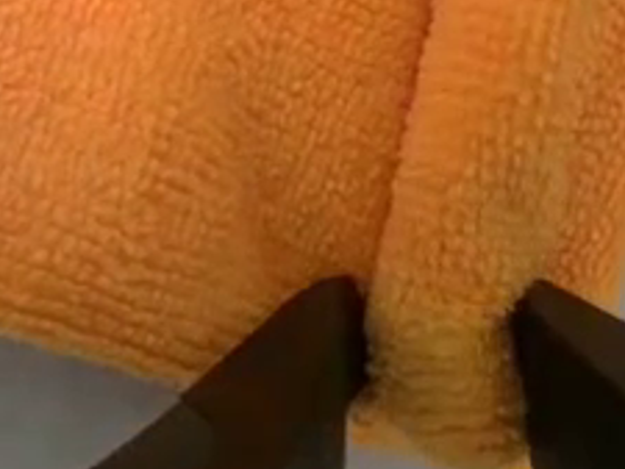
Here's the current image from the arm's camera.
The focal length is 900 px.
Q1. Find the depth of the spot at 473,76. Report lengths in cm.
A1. 10.3 cm

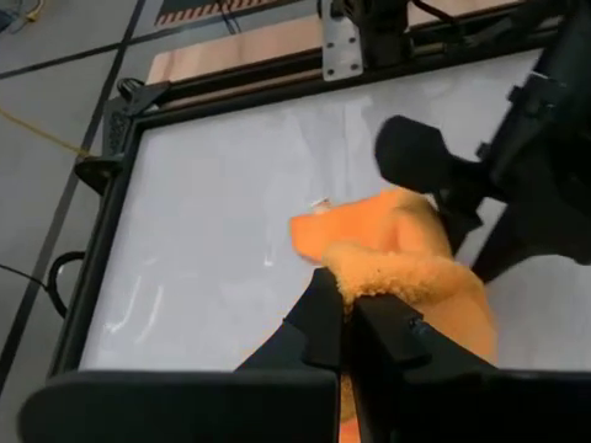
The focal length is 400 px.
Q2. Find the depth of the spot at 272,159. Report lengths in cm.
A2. 48.7 cm

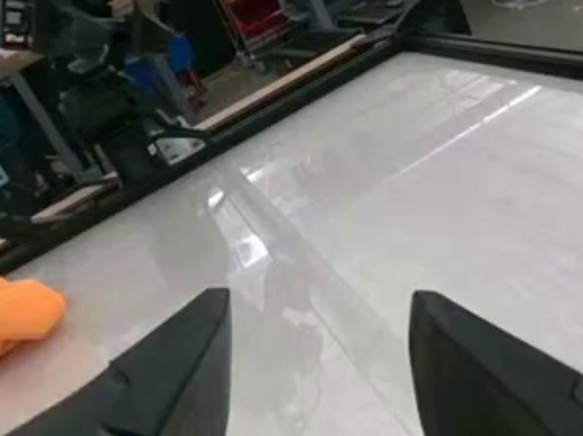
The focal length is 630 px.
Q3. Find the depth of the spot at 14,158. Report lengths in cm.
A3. 262.0 cm

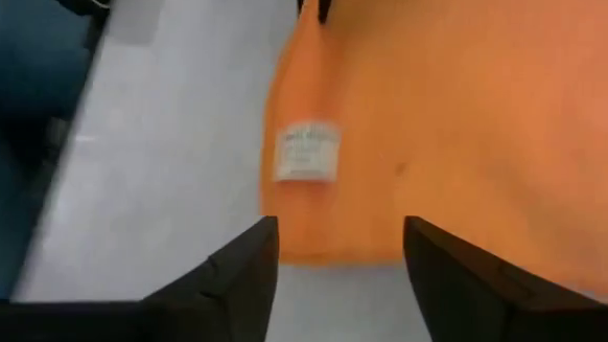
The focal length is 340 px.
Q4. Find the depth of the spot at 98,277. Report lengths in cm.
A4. 18.3 cm

